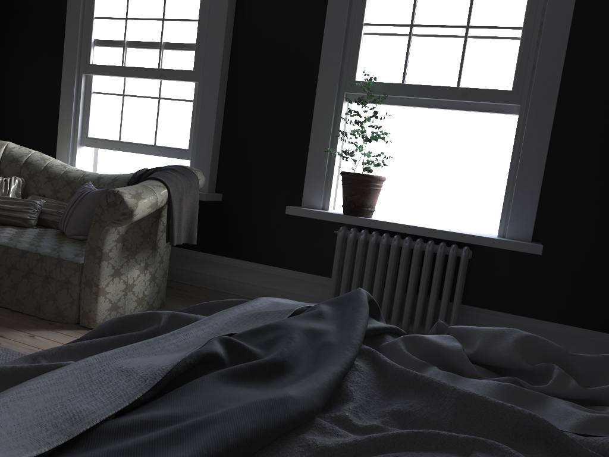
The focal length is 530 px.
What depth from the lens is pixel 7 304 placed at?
3.68 meters

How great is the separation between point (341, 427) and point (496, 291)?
3.34 m

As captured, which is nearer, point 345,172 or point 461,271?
point 461,271

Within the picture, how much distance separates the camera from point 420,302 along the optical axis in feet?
13.0

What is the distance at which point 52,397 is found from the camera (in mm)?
944

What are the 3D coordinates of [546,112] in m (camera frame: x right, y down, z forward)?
(1.75, -0.91, 3.80)

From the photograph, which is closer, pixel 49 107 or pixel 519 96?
pixel 519 96

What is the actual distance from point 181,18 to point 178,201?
2174 millimetres

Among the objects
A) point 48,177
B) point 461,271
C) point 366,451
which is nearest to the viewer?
point 366,451

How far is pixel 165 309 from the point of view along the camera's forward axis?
13.7ft

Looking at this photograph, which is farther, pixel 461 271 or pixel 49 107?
pixel 49 107

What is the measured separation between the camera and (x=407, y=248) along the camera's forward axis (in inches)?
157

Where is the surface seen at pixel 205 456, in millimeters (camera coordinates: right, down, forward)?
(-153, 336, 817)

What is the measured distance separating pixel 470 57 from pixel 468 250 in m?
1.48

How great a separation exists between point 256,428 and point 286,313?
2.68 ft

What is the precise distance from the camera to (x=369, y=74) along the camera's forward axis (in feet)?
13.4

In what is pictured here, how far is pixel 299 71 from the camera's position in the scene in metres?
4.60

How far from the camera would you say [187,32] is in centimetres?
488

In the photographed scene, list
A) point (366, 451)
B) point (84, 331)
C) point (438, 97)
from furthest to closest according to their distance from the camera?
point (438, 97) > point (84, 331) > point (366, 451)

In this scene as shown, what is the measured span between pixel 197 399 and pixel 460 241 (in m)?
3.20

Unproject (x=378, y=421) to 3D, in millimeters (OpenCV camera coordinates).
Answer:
(164, 405, 1170)

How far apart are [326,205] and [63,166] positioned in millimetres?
2498

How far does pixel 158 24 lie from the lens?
498cm
